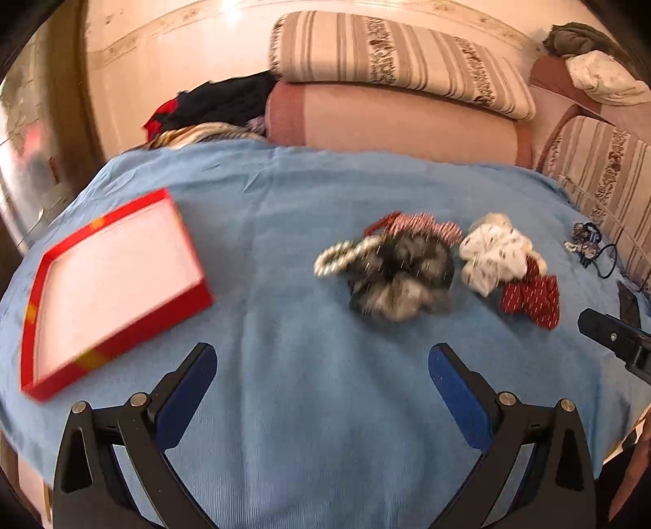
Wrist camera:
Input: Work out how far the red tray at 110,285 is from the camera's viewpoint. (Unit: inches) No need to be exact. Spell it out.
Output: Eight inches
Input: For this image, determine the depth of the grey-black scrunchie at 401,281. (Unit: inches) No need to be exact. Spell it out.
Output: Seven inches
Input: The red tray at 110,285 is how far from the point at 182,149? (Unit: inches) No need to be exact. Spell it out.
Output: Eighteen inches
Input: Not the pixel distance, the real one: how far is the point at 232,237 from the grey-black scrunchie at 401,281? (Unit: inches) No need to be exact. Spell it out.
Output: Eight inches
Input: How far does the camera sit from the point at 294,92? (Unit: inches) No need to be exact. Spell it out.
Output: Twenty inches
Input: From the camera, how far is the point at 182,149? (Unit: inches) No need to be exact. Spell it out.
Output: Twenty inches
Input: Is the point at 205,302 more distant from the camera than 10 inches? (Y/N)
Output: N
